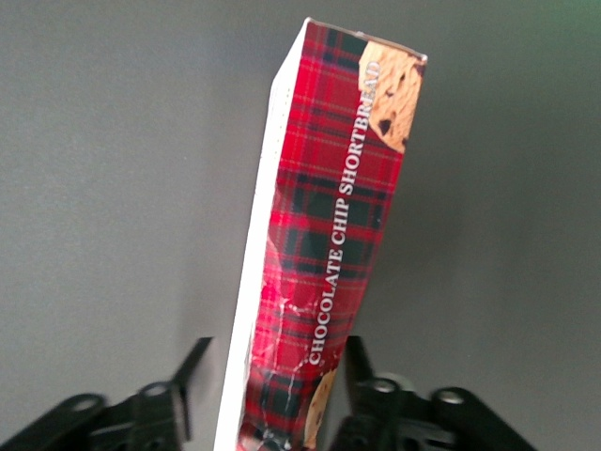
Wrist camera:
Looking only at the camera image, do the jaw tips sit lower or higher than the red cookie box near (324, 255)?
Lower
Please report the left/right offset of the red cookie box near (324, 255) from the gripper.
Right by 1.9 cm
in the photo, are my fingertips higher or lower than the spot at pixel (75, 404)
Higher
